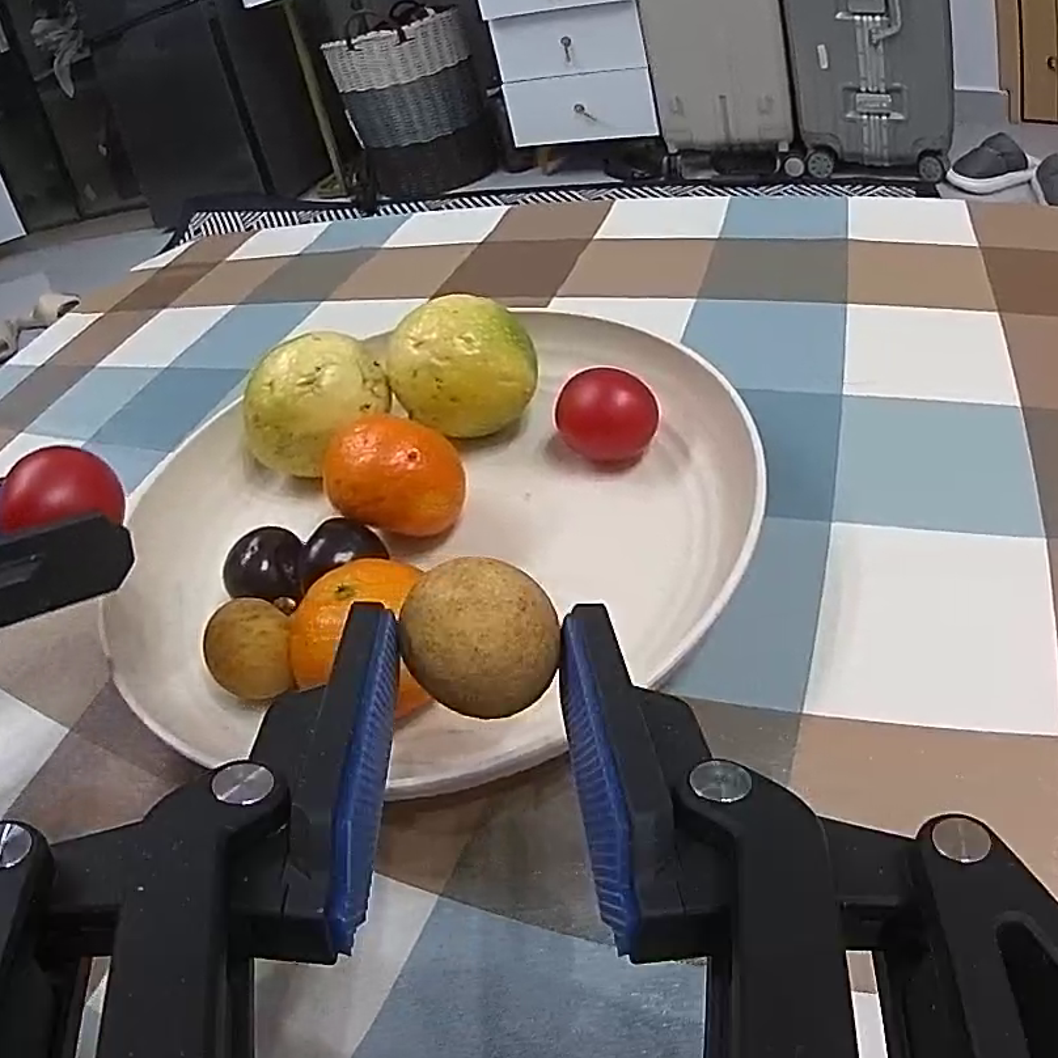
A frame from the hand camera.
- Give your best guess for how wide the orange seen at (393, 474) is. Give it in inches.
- Maybe 1.6 in.
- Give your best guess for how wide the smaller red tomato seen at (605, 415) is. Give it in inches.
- Maybe 1.2 in.
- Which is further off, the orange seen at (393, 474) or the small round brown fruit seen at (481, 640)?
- The orange is the more distant one.
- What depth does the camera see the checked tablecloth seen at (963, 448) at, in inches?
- Somewhere near 8.7 in.
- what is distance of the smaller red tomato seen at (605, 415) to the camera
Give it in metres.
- The smaller red tomato seen at (605, 415) sits about 0.237 m away.
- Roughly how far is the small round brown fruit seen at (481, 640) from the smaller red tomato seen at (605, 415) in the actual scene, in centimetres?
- Around 13.3 cm, point to point.
